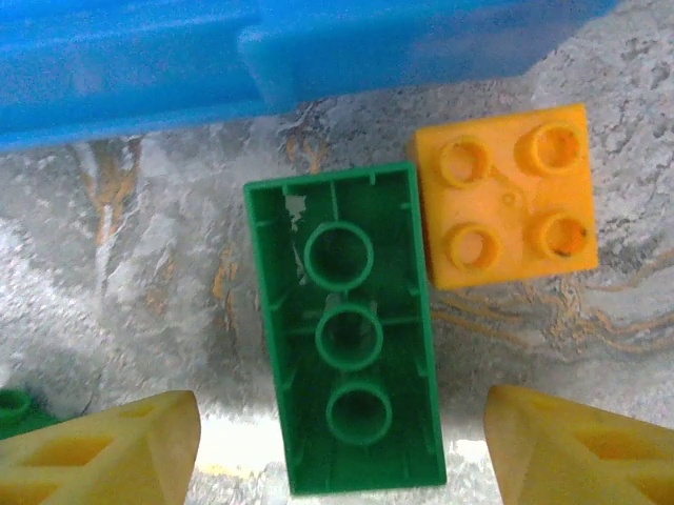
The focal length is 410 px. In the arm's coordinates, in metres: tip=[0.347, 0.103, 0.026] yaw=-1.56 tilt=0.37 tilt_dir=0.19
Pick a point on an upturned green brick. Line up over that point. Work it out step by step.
Upturned green brick: at (349, 337)
Where the gripper would land: (343, 408)
Offset right in the image ≈ 0.002 m
Offset up in the image ≈ 0.016 m
Image right, in the arm's axes = (cos(yaw), sin(yaw)) = (cos(-1.56), sin(-1.56)) = (0.011, -1.000)
Image up, in the arm's axes = (-sin(yaw), cos(yaw)) = (1.000, 0.011)
Move = offset right * image right + offset up * image up = 0.002 * (0.011, -1.000) + 0.016 * (1.000, 0.011) = (0.016, -0.002) m
New position = tip + move = (0.347, 0.103) + (0.016, -0.002) = (0.363, 0.101) m
Distance to move = sqrt(0.016^2 + (-0.002)^2) = 0.016 m
Lined up before moving (within 0.02 m)? 0.016 < 0.02, so yes
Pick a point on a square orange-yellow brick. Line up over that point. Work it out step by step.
Square orange-yellow brick: at (506, 200)
Where the gripper would land: (343, 408)
Offset right in the image ≈ 0.033 m
Offset up in the image ≈ 0.046 m
Image right, in the arm's axes = (cos(yaw), sin(yaw)) = (cos(-1.56), sin(-1.56)) = (0.011, -1.000)
Image up, in the arm's axes = (-sin(yaw), cos(yaw)) = (1.000, 0.011)
Move = offset right * image right + offset up * image up = 0.033 * (0.011, -1.000) + 0.046 * (1.000, 0.011) = (0.046, -0.032) m
New position = tip + move = (0.347, 0.103) + (0.046, -0.032) = (0.393, 0.071) m
Distance to move = sqrt(0.046^2 + (-0.032)^2) = 0.056 m
Lined up before moving (within 0.02 m)? 0.056 >= 0.02, so no
